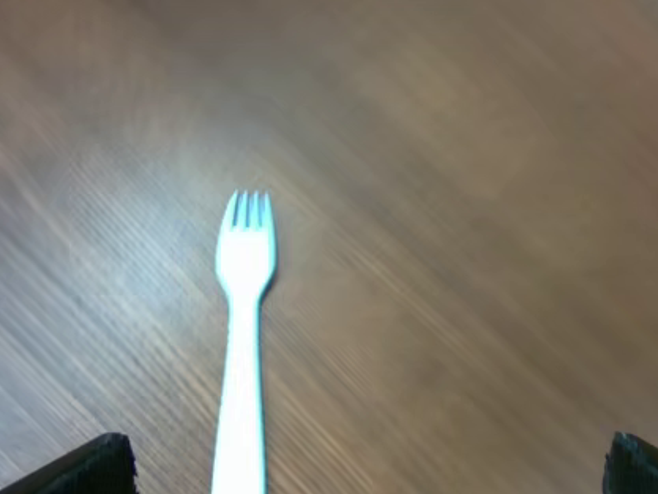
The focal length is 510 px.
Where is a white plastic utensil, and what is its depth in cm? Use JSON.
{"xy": [248, 251], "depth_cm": 25.1}
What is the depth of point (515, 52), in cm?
33.1
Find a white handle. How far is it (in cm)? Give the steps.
Location: (237, 482)
Edge pixels: (218, 422), (262, 422)
Size in the image = 262 - 218 = 44 px
Actual size ≈ 1.9 cm
Depth = focal length * actual size / size in the image = 510 * 1.9 / 44 = 22.0 cm
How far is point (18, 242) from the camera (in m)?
0.232
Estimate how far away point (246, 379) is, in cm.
23.4
